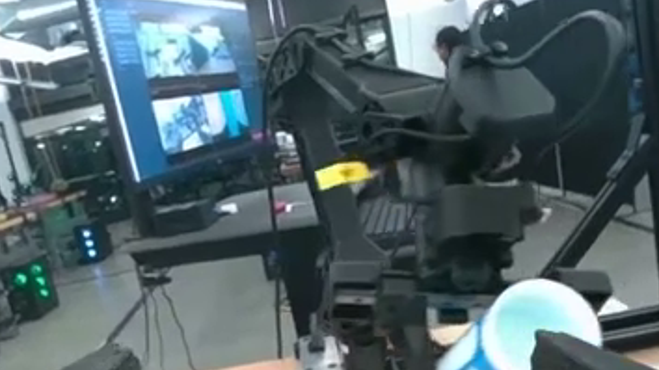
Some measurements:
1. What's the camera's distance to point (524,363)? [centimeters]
about 33.4 cm
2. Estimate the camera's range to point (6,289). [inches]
about 183.3 in
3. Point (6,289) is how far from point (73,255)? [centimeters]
about 99.2 cm
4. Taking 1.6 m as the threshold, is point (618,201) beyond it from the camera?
no
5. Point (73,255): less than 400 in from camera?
yes
